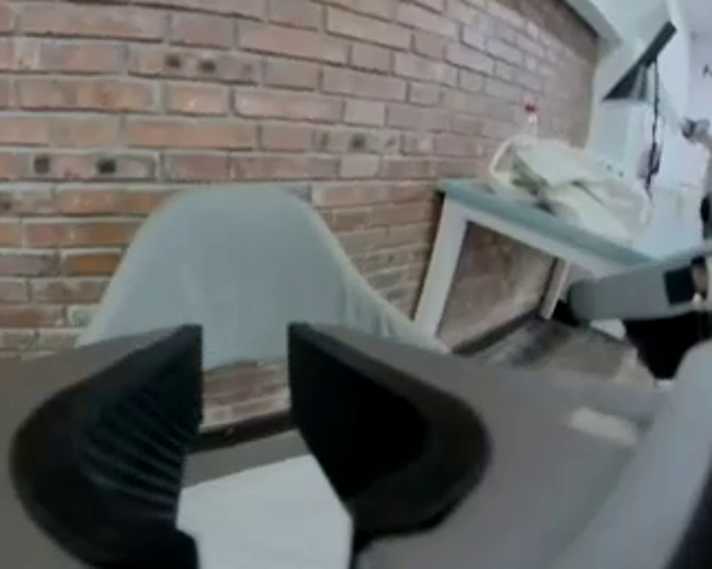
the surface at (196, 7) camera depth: 360 mm
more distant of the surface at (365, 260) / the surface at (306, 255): The surface at (365, 260)
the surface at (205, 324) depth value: 445 mm
